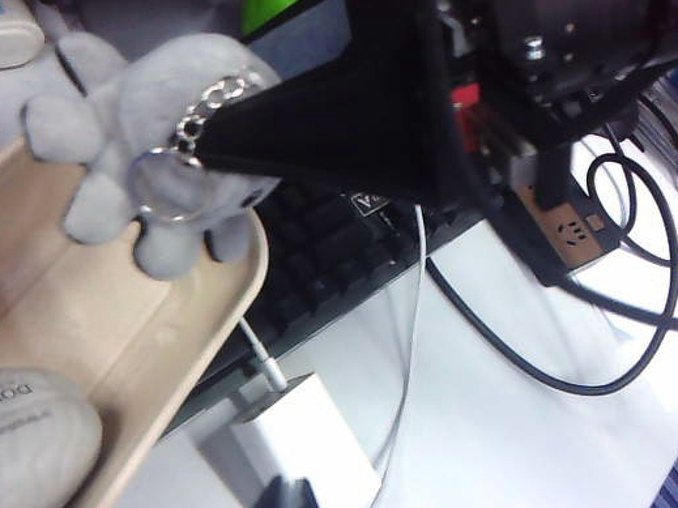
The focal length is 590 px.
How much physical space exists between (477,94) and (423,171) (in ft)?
0.098

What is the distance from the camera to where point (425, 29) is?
0.482 feet

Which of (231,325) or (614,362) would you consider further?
(614,362)

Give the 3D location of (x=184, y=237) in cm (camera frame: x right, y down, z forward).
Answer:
(-5.2, -0.6, 20.0)

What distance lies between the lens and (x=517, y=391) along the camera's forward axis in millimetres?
408

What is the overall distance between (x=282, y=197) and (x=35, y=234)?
5.49 inches

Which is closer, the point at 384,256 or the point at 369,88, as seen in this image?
the point at 369,88

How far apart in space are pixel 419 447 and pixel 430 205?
21.7 centimetres

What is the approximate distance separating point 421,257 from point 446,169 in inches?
8.71

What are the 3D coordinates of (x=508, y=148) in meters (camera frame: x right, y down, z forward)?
(0.043, -0.027, 0.150)

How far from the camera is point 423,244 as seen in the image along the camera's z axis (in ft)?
1.273

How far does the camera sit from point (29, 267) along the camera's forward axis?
262mm

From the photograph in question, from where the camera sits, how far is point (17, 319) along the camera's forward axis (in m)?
0.256

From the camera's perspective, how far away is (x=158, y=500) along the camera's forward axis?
0.929ft

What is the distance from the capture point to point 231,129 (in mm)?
175

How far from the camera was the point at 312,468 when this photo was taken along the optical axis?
0.282 metres

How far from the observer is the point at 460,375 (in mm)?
393

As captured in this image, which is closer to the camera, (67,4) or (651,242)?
(67,4)

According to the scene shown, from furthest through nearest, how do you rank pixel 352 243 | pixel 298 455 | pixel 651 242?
pixel 651 242 → pixel 352 243 → pixel 298 455

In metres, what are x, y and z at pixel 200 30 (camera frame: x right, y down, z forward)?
(-0.100, -0.162, 0.431)

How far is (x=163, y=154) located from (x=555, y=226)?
36.2 cm

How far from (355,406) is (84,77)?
23.7 cm

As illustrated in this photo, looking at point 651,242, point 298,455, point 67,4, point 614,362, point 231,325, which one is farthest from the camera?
point 651,242
